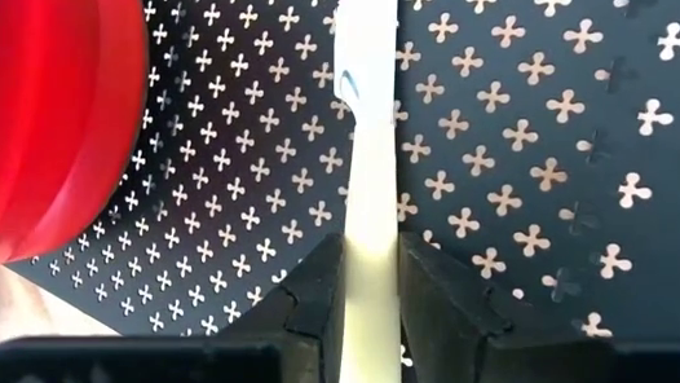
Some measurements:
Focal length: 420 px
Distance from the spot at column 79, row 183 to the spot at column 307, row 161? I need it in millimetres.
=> 70 mm
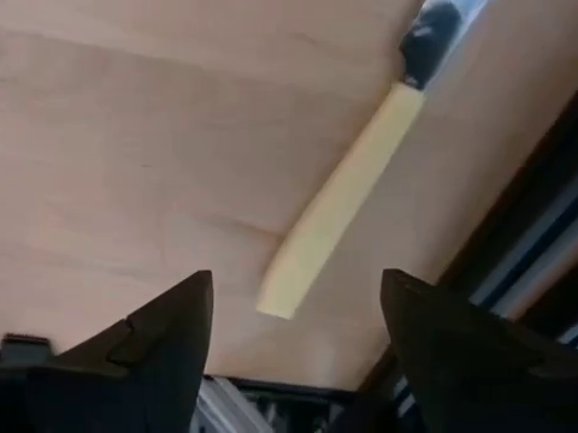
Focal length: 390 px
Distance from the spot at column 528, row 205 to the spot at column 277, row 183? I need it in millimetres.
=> 95 mm
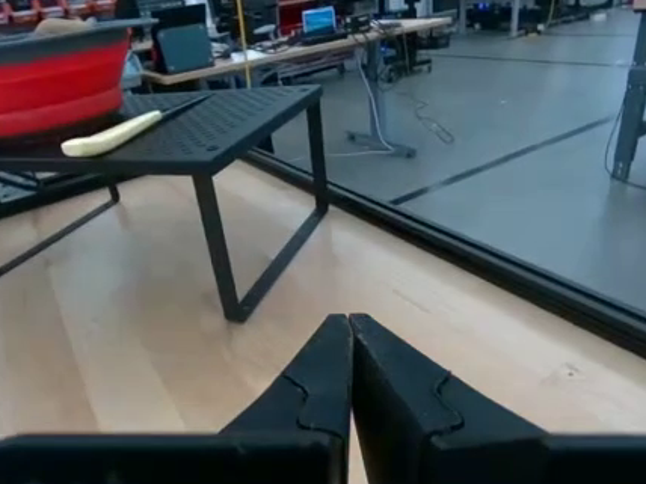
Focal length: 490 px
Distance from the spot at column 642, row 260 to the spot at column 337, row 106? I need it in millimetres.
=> 3094 mm
